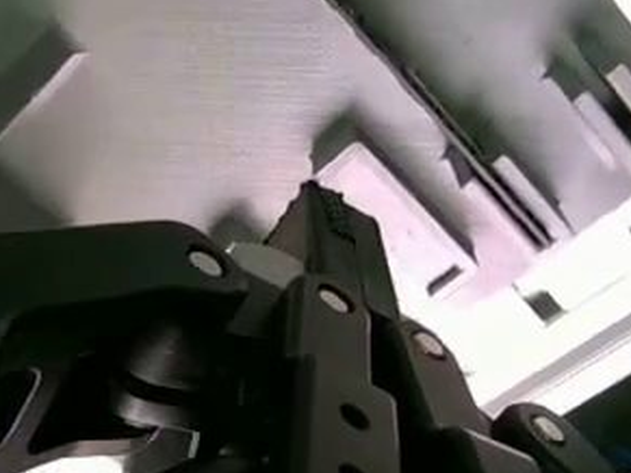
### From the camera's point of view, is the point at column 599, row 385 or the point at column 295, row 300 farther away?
the point at column 599, row 385

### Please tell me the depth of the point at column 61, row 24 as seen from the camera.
9 inches

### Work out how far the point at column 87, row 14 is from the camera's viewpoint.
9 inches

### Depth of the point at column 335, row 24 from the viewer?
9 inches

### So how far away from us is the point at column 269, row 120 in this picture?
10 inches

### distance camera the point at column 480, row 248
11 inches

